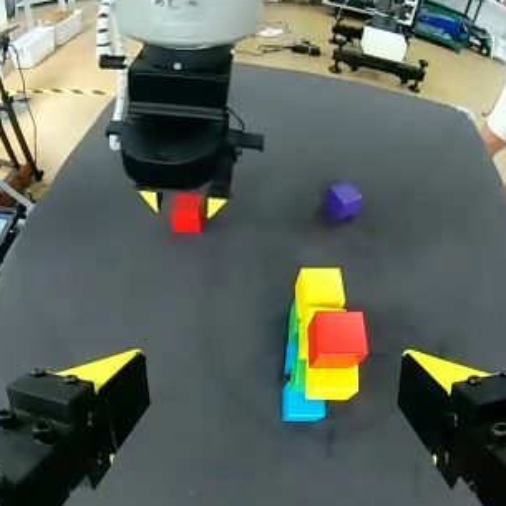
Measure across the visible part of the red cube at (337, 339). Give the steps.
Physical size ~ 3.5 cm
Opposite edges: (309, 339), (367, 339)
Size in pixels = 367 - 309 = 58 px
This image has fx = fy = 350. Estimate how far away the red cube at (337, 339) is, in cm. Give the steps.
Distance from the camera = focal length * physical size / size in pixels = 350 * 3.5 / 58 = 21.1 cm
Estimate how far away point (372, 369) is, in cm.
30.4
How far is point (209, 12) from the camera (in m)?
0.158
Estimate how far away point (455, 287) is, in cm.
36.9
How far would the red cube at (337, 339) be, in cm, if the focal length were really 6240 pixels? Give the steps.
Distance from the camera = focal length * physical size / size in pixels = 6240 * 3.5 / 58 = 376.6 cm
